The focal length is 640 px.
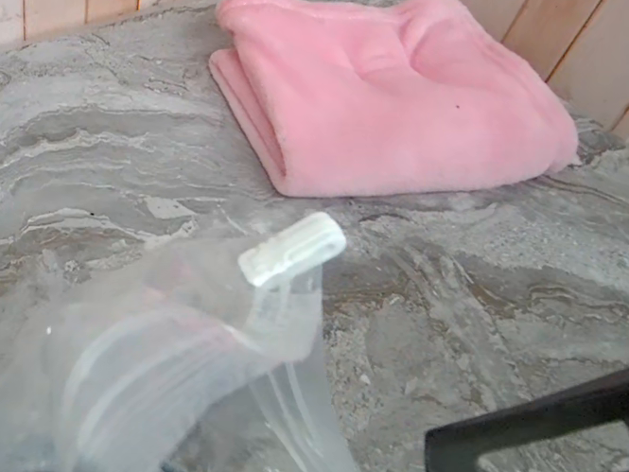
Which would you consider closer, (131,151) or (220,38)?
(131,151)

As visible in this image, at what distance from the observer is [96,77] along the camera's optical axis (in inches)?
20.27

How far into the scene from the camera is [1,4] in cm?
50.0

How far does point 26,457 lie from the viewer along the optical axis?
0.096 meters

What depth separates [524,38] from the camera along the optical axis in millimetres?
740

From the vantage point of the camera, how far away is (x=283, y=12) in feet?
1.790

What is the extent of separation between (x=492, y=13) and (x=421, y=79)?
216mm

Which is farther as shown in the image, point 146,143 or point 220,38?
point 220,38

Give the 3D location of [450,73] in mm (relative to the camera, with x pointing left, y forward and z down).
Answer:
(-102, 584, -126)

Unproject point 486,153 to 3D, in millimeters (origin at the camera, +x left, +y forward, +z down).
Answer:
(-116, 549, -60)

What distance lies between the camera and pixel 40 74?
495 millimetres

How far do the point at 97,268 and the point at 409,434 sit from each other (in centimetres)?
19.6

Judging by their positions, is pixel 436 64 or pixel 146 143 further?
pixel 436 64

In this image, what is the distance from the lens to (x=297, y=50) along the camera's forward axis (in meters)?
0.524

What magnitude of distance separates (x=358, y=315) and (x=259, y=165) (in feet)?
0.422

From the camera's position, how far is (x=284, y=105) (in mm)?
489

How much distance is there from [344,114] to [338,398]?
0.640ft
